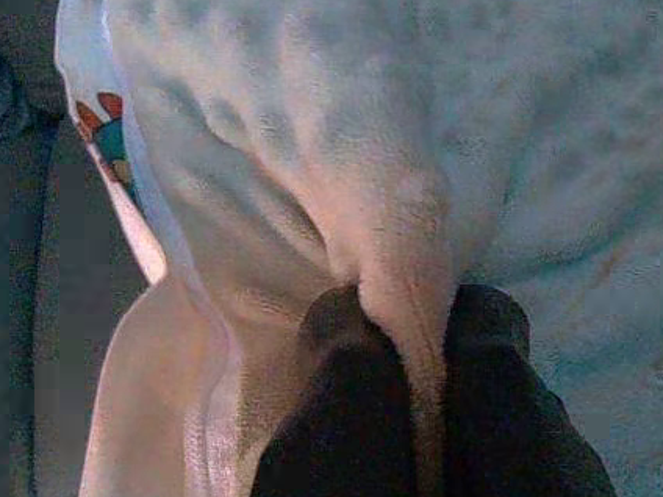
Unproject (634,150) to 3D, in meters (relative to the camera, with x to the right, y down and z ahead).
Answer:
(0.054, -0.017, 0.111)

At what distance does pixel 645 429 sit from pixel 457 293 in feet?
0.111

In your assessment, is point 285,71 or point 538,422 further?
point 285,71

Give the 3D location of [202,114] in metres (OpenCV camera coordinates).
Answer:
(-0.024, -0.025, 0.122)

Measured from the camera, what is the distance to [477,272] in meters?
0.098

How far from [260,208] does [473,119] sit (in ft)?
0.132

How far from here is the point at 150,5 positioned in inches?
5.27

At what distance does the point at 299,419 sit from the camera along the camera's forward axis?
6.5cm

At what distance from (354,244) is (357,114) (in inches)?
0.80

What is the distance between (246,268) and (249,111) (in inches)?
1.04

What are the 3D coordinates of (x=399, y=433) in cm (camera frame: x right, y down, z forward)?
(0.7, 1.9, 6.2)

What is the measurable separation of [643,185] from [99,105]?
0.392 ft

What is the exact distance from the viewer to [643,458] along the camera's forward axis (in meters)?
0.083

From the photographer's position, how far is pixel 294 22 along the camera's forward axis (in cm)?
10.9

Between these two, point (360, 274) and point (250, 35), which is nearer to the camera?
point (360, 274)

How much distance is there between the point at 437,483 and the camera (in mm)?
69

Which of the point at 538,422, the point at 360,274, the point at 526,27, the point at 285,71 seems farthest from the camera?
the point at 526,27

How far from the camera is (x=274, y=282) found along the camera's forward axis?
0.107 meters

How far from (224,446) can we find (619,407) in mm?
58

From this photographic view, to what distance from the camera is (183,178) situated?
11.9cm

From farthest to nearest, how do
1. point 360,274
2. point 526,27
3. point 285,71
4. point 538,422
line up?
point 526,27
point 285,71
point 360,274
point 538,422

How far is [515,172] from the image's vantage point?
0.108 meters
